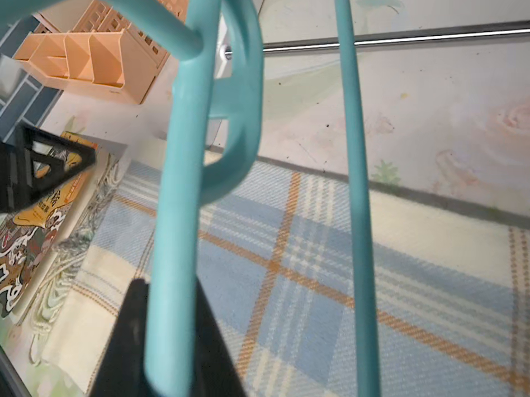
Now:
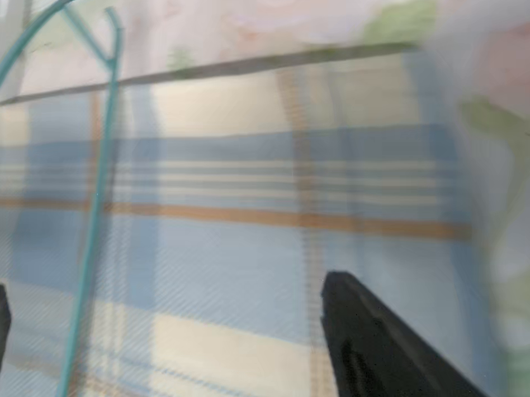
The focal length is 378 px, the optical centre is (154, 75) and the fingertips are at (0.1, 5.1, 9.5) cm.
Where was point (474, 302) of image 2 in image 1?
out of view
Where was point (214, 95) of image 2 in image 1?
[430, 223]
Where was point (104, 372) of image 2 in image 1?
out of view
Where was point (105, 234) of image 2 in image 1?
[284, 297]
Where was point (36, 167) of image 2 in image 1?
[225, 213]
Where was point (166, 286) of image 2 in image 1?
[342, 371]
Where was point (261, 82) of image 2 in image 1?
[489, 231]
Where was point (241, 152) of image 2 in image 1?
[450, 286]
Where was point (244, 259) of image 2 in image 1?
[434, 384]
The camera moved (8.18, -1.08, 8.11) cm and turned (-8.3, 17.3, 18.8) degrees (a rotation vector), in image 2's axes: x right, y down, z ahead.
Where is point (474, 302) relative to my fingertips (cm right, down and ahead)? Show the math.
Match in image 1: out of view, so can't triangulate
Depth by eye ≈ 16.4 cm
Right of the camera ≈ 13.9 cm
Down from the camera ≈ 9.2 cm
From the fingertips = (right, down, depth) - fingertips = (13.9, 9.2, 16.4) - (0.1, 5.1, 9.5) = (13.8, 4.1, 6.9) cm
Between the fingers? no
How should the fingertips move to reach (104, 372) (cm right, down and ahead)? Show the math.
Match in image 1: out of view, so can't triangulate
Depth by eye ≈ 23.0 cm
Right of the camera ≈ -3.1 cm
Down from the camera ≈ 16.9 cm
From the fingertips = (right, down, depth) - fingertips = (-3.1, 16.9, 23.0) - (0.1, 5.1, 9.5) = (-3.2, 11.8, 13.5) cm
Between the fingers? no
